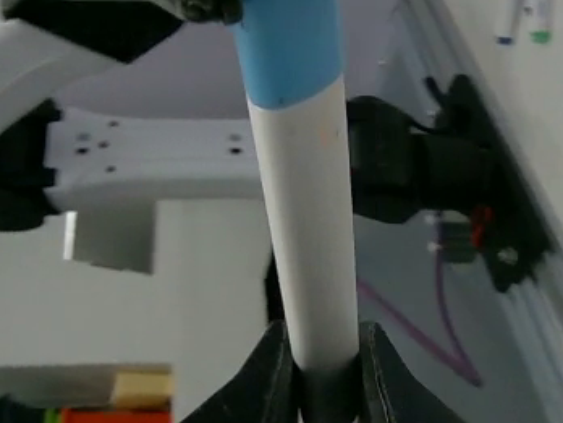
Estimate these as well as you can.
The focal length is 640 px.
Prompt: Now determine: the surface at (x=248, y=397) or the surface at (x=437, y=141), which is farther from the camera?
Response: the surface at (x=437, y=141)

Prompt: Now determine: the white barrel @ (x=311, y=240) or the surface at (x=16, y=328), which is farther from the camera?
Response: the surface at (x=16, y=328)

Prompt: Now determine: the surface at (x=460, y=28) or the surface at (x=254, y=415), which is farther from the camera?
Response: the surface at (x=460, y=28)

Prompt: Now determine: the surface at (x=138, y=258) or the surface at (x=141, y=318), which is farther from the camera?
Response: the surface at (x=141, y=318)

Prompt: From the surface at (x=437, y=141), how far is the surface at (x=248, y=397), in centimeters? Round it.
Response: It's about 43 cm.

Prompt: Quick check: how far is the white barrel @ (x=311, y=240) from the surface at (x=460, y=28), in centimeters? Round it.
Response: approx 55 cm

Prompt: Give the 3D distance separating the surface at (x=138, y=258) and the surface at (x=16, y=328). Answer in centimeters. Round it.
Response: About 163 cm apart.

